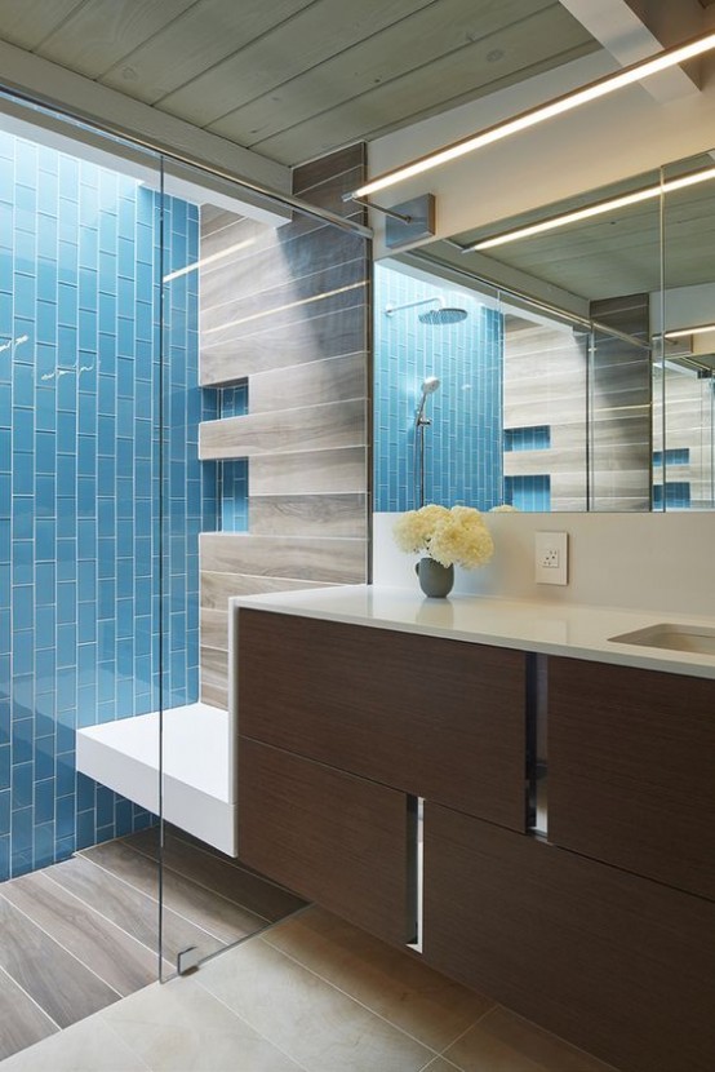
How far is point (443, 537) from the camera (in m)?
1.952
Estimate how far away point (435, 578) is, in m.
1.989
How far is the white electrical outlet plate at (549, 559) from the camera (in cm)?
194.2
